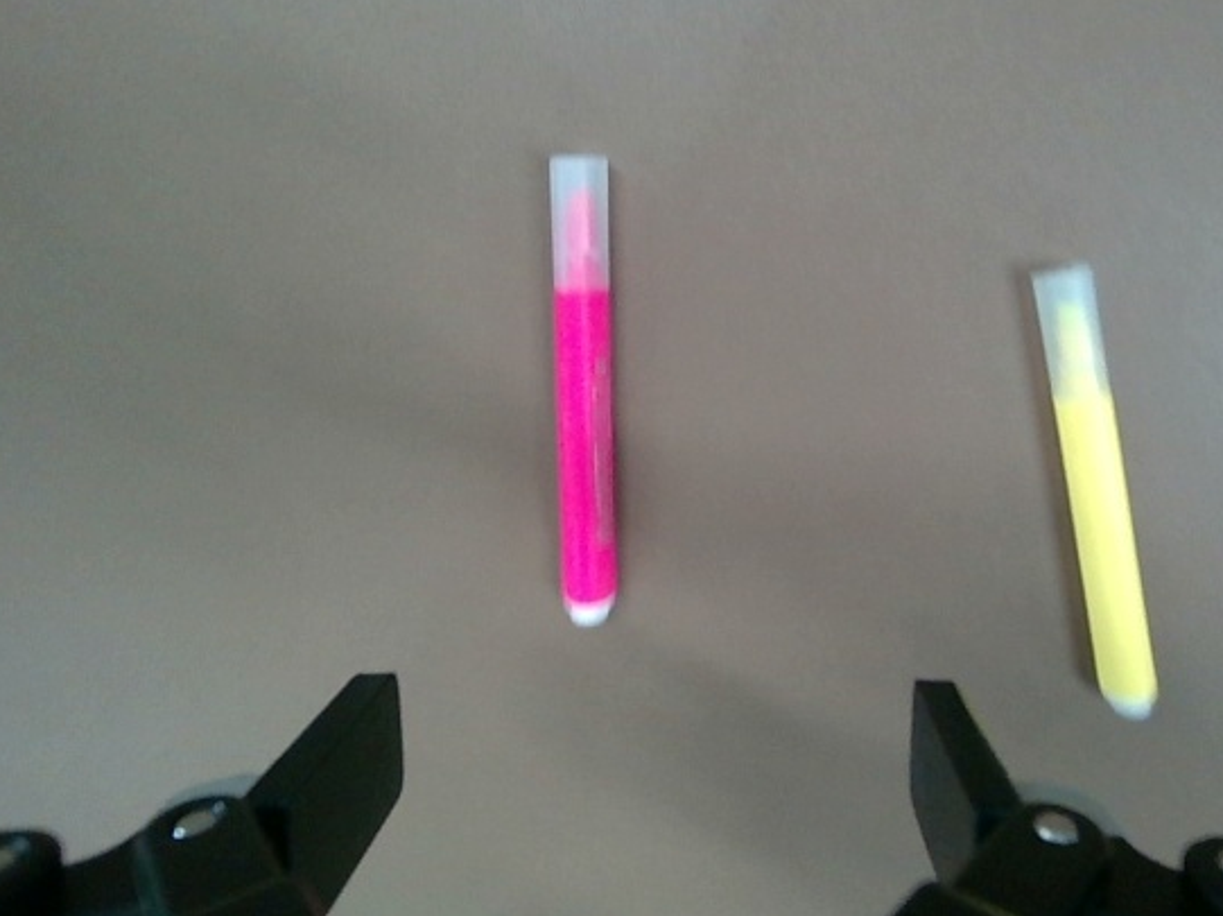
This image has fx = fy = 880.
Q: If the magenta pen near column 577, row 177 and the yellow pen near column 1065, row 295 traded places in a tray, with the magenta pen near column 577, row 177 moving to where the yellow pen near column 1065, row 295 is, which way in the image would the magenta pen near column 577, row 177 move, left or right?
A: right
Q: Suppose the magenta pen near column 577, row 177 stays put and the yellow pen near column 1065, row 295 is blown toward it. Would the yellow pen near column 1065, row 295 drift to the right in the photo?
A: no
